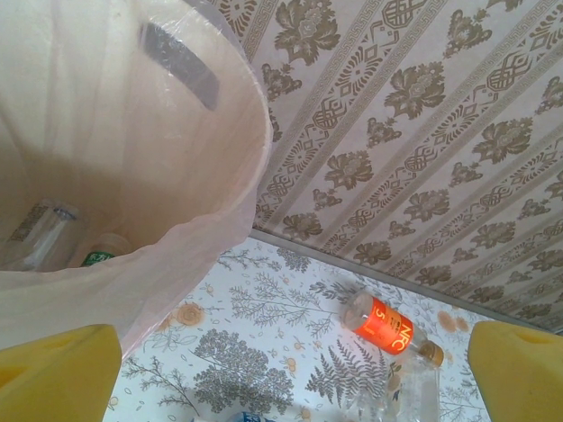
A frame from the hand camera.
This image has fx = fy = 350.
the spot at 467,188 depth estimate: 49.4 centimeters
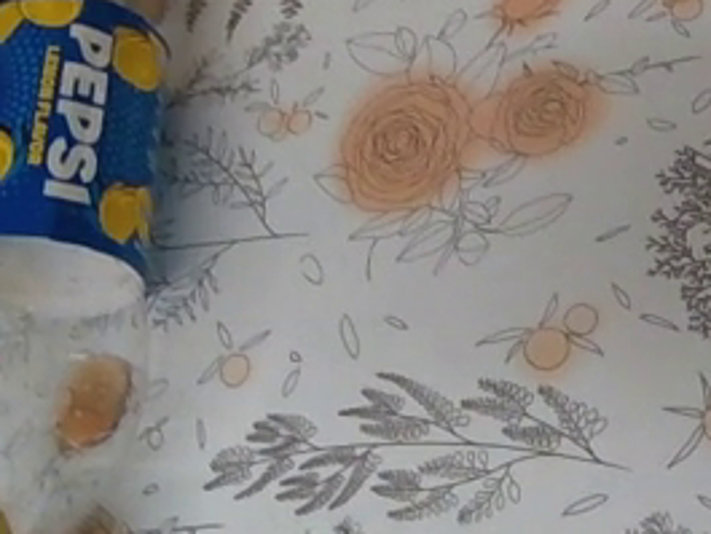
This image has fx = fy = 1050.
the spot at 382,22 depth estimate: 32.1 centimeters
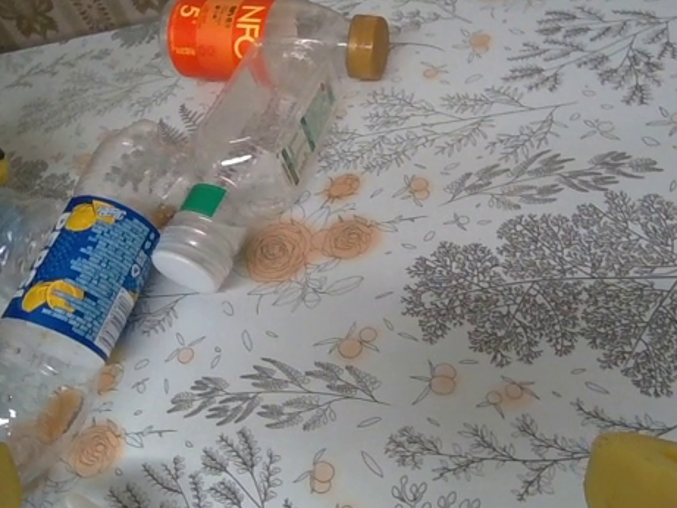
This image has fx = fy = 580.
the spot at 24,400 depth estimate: 26.3 centimeters
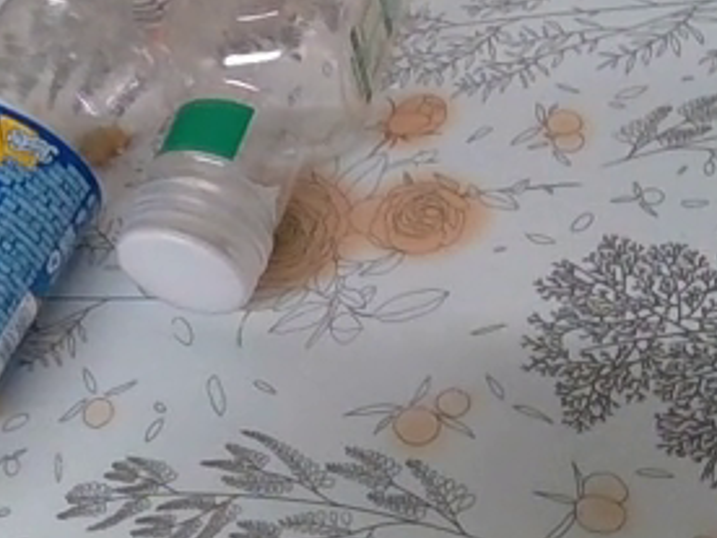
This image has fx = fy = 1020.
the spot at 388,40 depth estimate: 32.5 centimeters
